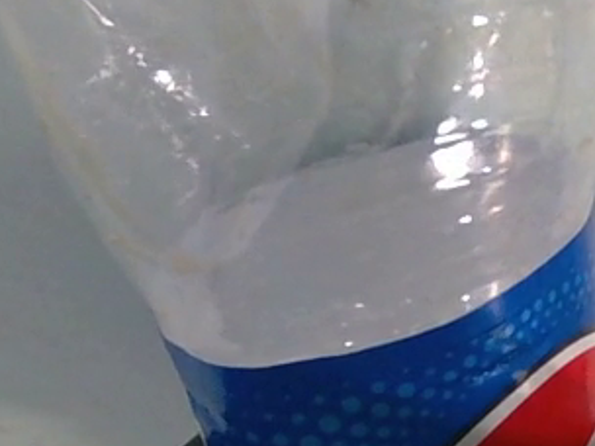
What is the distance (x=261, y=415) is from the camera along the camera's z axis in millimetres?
93

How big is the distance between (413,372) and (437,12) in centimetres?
5.9

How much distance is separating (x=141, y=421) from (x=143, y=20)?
0.230 ft

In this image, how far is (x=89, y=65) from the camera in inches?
4.99

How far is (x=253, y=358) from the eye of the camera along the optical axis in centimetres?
9.1

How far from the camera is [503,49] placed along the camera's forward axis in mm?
126

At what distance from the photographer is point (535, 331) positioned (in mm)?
91

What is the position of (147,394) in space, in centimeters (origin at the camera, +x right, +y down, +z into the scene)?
(-2.5, 3.0, 15.2)

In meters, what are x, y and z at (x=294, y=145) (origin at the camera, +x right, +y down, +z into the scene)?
(0.000, -0.011, 0.128)

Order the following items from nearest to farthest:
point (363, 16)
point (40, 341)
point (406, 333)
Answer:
1. point (406, 333)
2. point (363, 16)
3. point (40, 341)

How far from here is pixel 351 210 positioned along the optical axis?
92 mm

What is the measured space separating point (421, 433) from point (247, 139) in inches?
2.19

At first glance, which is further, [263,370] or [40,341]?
[40,341]

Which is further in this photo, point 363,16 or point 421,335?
point 363,16

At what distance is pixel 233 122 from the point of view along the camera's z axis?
12.7 centimetres

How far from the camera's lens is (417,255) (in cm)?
8.9

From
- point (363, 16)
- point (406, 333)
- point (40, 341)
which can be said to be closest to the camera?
point (406, 333)

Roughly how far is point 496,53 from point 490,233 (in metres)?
0.045

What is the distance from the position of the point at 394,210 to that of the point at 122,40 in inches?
2.09

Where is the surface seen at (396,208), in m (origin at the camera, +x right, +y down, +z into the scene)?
(0.011, -0.002, 0.091)

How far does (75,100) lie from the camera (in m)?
0.129
